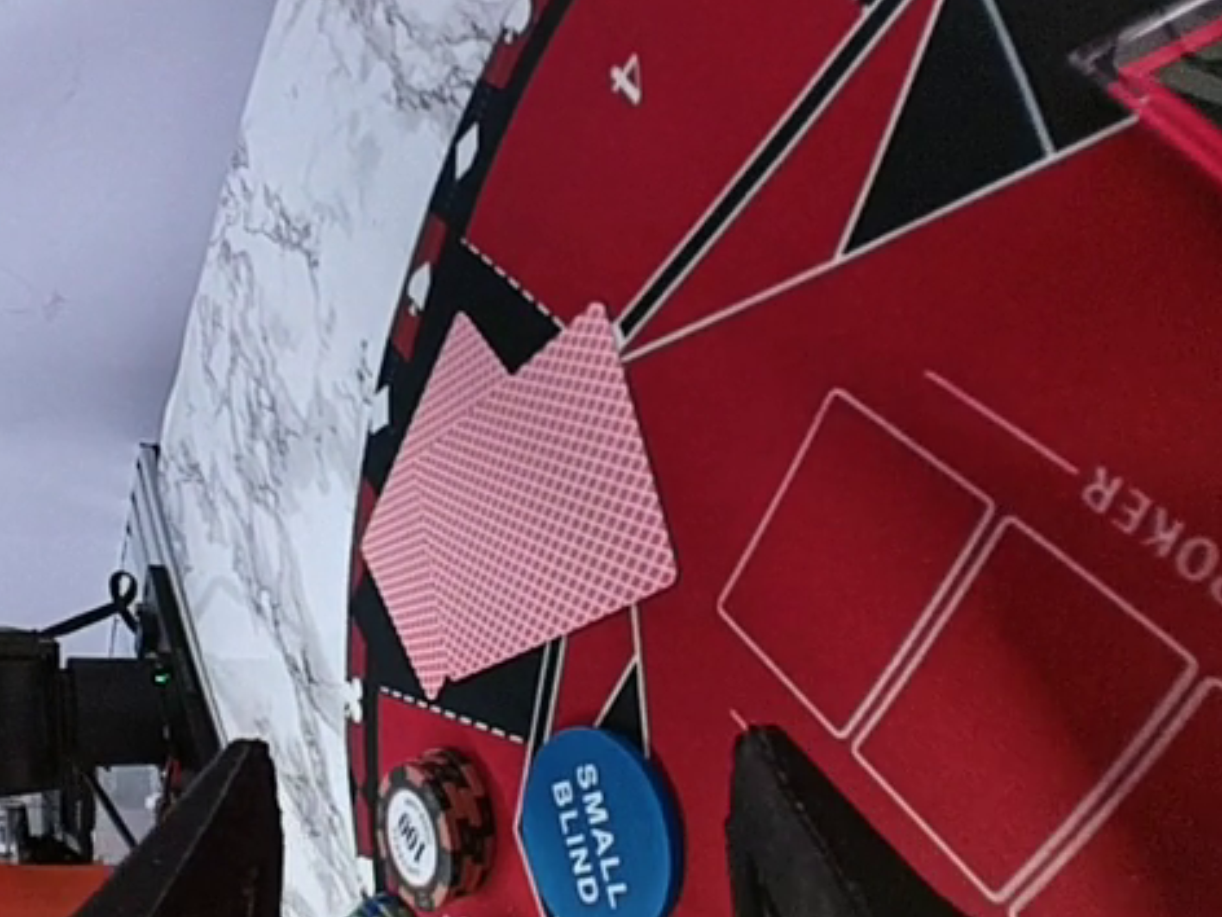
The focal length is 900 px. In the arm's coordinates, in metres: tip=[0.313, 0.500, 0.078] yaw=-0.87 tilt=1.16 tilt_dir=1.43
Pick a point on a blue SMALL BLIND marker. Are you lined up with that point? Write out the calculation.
Blue SMALL BLIND marker: at (601, 817)
Going straight down, the gripper lands at: (832, 715)
Error right in the image ≈ -0.055 m
Error up in the image ≈ -0.024 m
Image right, in the arm's axes = (cos(yaw), sin(yaw)) = (cos(-0.87), sin(-0.87)) = (0.645, -0.764)
Image up, in the arm's axes = (-sin(yaw), cos(yaw)) = (0.764, 0.645)
Move = error right · image right + error up · image up = -0.055 · (0.645, -0.764) + (-0.024) · (0.764, 0.645) = (-0.054, 0.027) m
Target = tip + move = (0.313, 0.500) + (-0.054, 0.027) = (0.259, 0.527) m
Distance to move = √((-0.054)² + 0.027²) = 0.060 m
Lined up (within 0.02 m)? 0.060 ≥ 0.02, so no
